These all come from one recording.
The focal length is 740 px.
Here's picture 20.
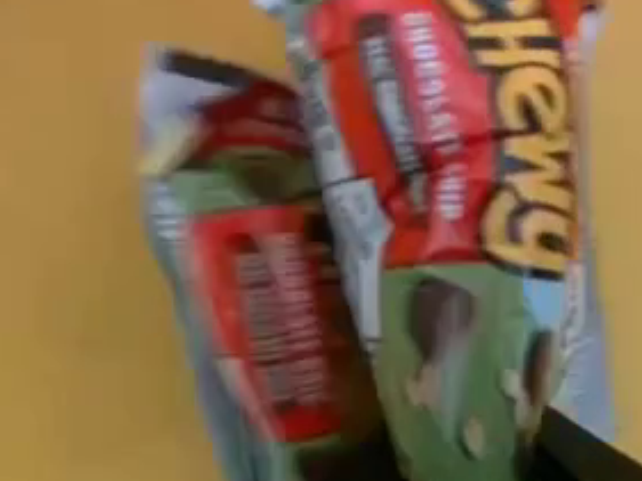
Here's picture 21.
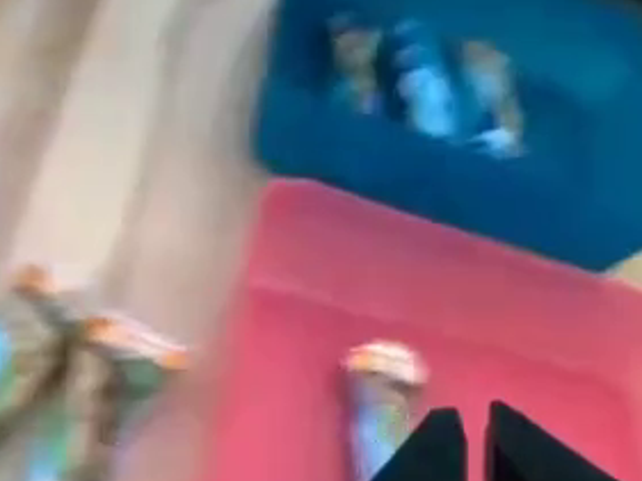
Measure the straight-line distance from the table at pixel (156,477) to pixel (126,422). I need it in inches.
around 1.0 inches
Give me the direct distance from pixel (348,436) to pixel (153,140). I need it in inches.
around 6.8 inches
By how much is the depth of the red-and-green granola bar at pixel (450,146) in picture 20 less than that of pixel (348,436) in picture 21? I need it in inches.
9.7 inches
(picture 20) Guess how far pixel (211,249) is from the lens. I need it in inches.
around 3.8 inches
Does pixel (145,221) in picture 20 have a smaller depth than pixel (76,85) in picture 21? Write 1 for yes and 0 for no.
1
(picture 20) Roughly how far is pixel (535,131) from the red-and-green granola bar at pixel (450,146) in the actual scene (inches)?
around 0.4 inches
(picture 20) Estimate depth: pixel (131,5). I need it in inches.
around 5.0 inches
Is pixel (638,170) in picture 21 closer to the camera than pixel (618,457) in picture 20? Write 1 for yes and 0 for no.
0
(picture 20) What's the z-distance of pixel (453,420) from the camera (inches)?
around 3.0 inches
